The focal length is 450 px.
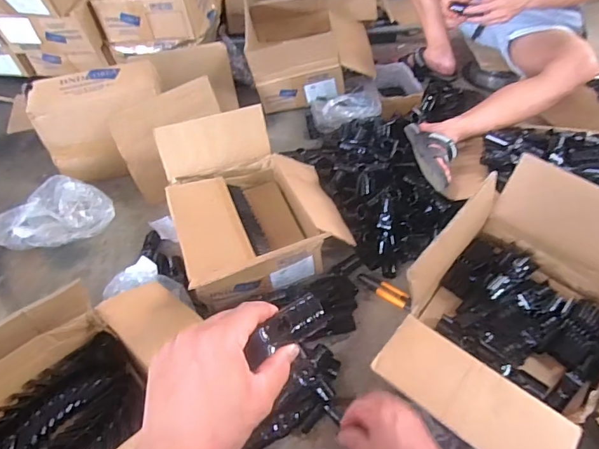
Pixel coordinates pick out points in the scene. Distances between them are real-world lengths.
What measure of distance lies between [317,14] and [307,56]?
301 millimetres

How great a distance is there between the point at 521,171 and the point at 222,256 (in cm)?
62.4

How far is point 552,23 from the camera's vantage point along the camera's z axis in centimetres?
137.2

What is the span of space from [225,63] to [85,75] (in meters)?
0.411

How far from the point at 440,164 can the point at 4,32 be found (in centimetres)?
134.0

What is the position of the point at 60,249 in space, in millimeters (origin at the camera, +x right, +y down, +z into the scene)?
(-596, 59, 1146)

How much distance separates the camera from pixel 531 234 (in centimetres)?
92.7

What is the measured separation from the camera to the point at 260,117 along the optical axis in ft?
3.662

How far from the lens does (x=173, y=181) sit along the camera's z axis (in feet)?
3.723

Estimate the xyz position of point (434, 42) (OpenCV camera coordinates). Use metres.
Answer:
(0.486, -0.655, 1.562)

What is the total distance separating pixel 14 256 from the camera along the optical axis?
3.741 ft

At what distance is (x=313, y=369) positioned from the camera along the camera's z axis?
2.844 ft

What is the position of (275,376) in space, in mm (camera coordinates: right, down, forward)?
(-18, 119, 372)

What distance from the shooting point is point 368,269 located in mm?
1042

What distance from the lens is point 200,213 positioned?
1036 millimetres

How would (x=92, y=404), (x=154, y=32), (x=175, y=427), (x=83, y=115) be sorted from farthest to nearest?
(x=154, y=32) > (x=83, y=115) > (x=92, y=404) > (x=175, y=427)

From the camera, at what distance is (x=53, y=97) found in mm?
1137

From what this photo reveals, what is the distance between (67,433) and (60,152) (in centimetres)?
73.5

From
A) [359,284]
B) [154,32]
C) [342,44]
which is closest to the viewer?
[359,284]

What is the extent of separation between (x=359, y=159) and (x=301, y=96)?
1.388 feet

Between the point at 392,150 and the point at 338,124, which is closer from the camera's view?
the point at 392,150

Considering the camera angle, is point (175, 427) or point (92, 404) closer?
point (175, 427)
